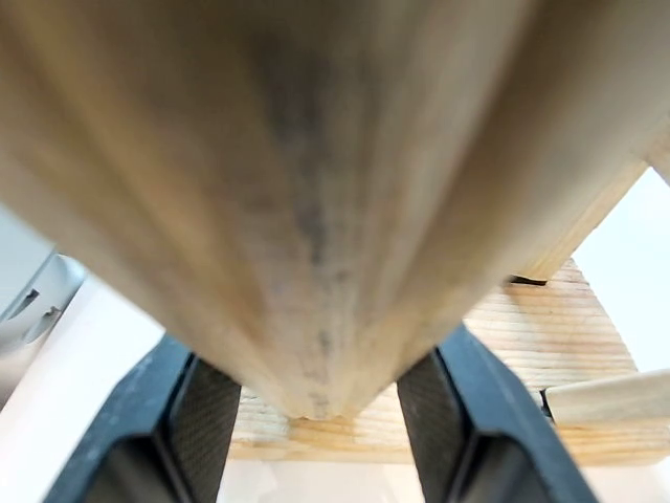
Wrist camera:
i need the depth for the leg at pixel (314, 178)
3.9 cm
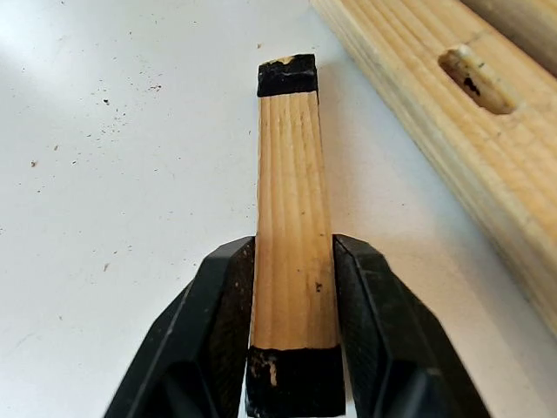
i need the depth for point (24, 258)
12.3 cm
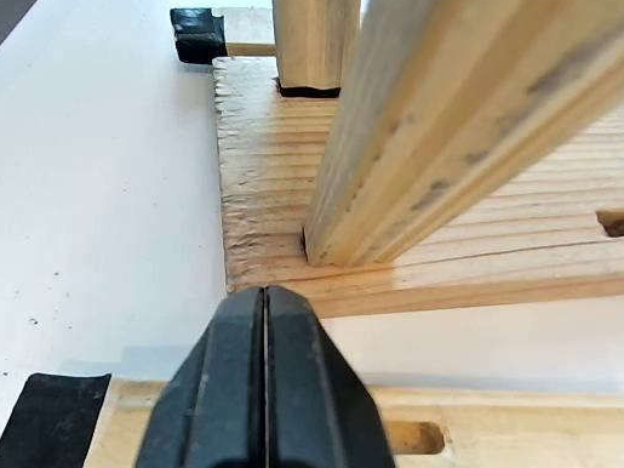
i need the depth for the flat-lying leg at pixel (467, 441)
11.3 cm
